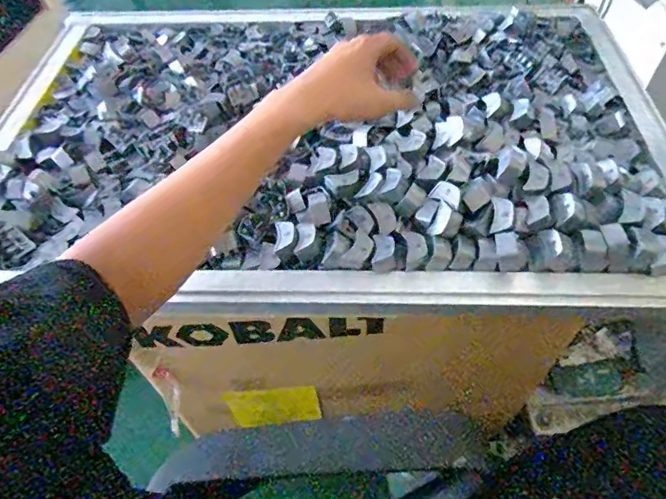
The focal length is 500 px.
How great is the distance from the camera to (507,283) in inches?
19.65

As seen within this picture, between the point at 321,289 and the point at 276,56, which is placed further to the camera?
the point at 276,56

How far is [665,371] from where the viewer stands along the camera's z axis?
2.977ft

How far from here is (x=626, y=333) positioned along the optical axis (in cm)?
94.2

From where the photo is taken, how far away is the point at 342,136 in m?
0.597

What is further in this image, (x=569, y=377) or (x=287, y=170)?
(x=569, y=377)

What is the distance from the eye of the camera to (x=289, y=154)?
1.902 feet

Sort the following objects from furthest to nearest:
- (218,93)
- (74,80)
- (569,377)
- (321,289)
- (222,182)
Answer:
(569,377) > (74,80) > (218,93) > (321,289) > (222,182)

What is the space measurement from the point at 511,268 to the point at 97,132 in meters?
0.538

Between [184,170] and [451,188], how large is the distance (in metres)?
0.263

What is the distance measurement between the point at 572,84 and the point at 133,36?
0.677m

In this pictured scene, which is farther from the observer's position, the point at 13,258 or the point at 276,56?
the point at 276,56

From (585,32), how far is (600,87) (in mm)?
154

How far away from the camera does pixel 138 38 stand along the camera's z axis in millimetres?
797

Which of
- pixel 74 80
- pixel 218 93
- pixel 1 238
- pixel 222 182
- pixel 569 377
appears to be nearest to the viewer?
pixel 222 182

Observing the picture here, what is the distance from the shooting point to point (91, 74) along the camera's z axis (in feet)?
2.361

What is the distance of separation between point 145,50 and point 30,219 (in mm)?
345

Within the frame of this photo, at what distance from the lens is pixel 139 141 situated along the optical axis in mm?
620

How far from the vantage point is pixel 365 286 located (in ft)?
1.611

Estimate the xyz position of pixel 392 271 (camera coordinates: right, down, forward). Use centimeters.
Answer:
(6.0, 2.2, 49.7)

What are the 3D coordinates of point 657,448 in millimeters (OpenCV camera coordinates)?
(594, 364, 913)

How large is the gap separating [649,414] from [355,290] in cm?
74.4

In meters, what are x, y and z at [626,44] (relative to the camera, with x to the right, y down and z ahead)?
(0.634, -0.444, 1.052)
